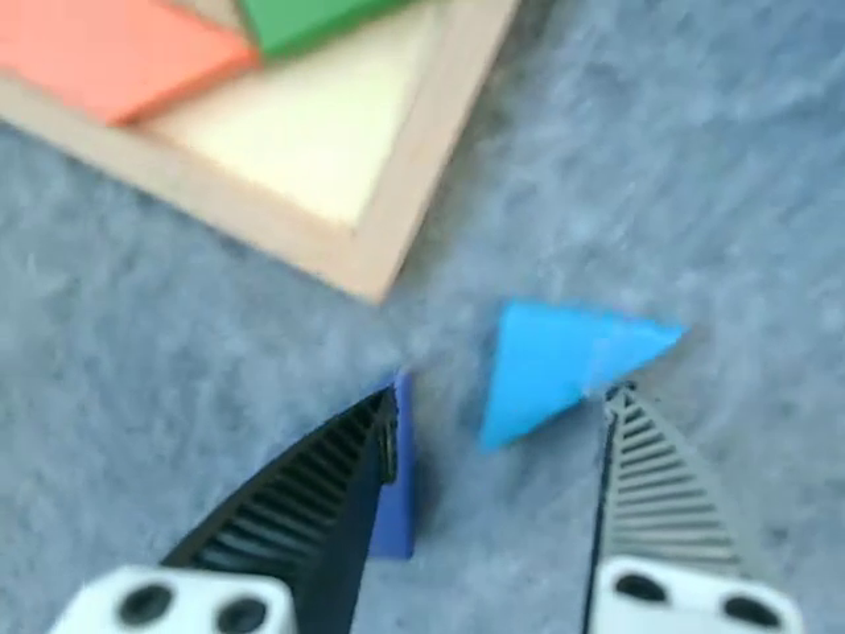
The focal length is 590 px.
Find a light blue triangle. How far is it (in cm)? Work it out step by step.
Location: (563, 363)
Edges: (532, 303), (586, 396)
Size in the image = √((586 - 532)² + (396 - 303)²) = 108 px
True size ≈ 2.2 cm
Depth = focal length · true size / size in the image = 590 · 2.2 / 108 = 12.0 cm
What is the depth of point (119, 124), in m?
0.12
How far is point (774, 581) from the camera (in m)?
0.08
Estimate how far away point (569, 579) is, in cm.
14.6
